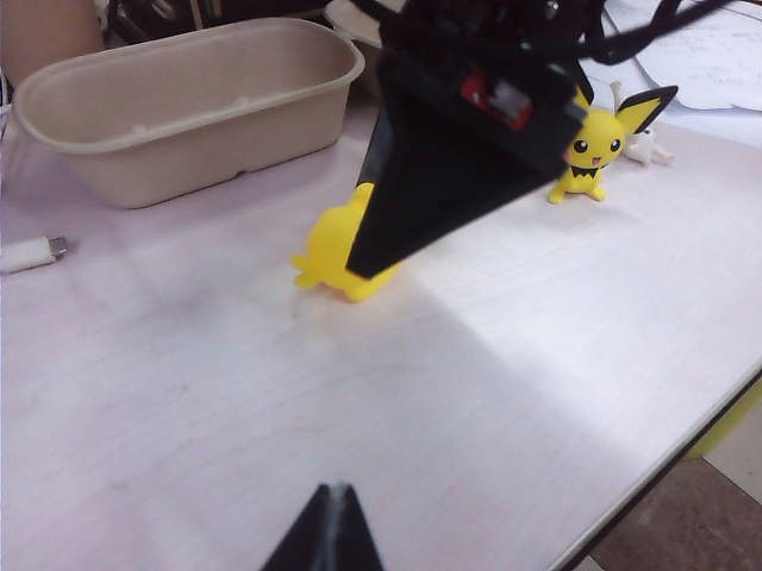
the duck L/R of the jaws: left
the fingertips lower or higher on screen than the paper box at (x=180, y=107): lower
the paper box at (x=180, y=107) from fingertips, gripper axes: left 129 mm, up 11 mm and forward 297 mm
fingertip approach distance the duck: 143 mm
